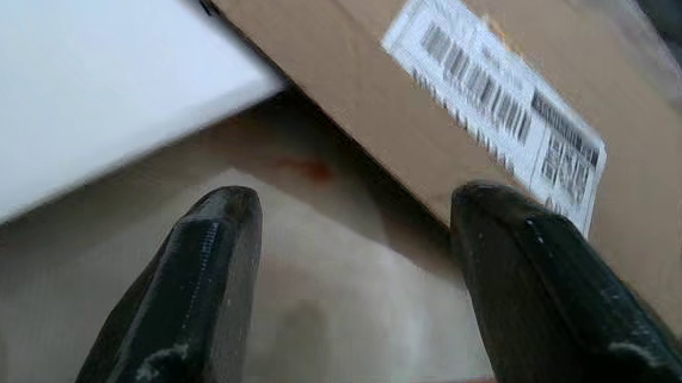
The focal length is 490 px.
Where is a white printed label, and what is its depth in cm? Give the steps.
Location: (490, 91)
Edge pixels: (405, 6), (595, 194)
Apparent size = sqrt((595 - 405)^2 + (194 - 6)^2) = 267 px
Physical size ≈ 10.1 cm
Depth = focal length * physical size / apparent size = 490 * 10.1 / 267 = 18.5 cm
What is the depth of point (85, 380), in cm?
5.7
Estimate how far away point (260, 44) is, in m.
0.130
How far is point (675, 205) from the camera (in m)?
0.211
